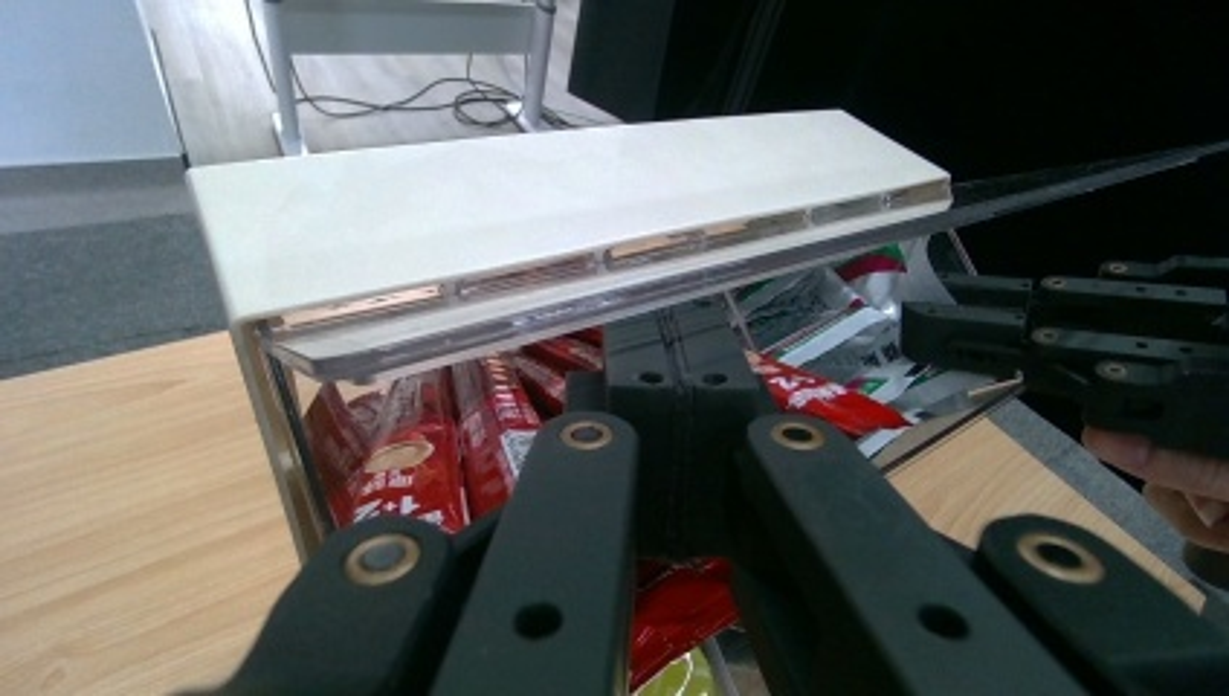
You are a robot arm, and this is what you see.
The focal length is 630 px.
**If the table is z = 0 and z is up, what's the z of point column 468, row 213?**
25.0 centimeters.

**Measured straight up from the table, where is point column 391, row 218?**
25.0 centimeters.

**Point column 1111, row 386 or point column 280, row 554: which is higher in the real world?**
Point column 1111, row 386.

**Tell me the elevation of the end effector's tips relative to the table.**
26.7 centimeters.

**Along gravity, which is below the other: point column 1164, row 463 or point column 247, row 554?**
Point column 247, row 554.

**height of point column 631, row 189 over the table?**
25.0 centimeters.

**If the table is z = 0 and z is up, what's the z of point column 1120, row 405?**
24.2 centimeters.

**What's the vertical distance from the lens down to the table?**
34.5 centimeters.

